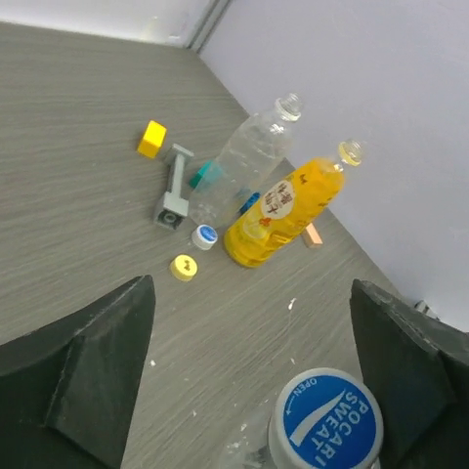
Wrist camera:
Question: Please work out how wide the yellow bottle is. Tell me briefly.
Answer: A grasp on the yellow bottle requires a jaw opening of about 6.2 centimetres.

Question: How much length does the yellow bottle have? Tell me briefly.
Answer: Tip to tip, the yellow bottle measures about 21.5 centimetres.

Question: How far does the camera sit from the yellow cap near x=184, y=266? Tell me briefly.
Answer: The z-distance from the camera to the yellow cap near x=184, y=266 is 49.4 centimetres.

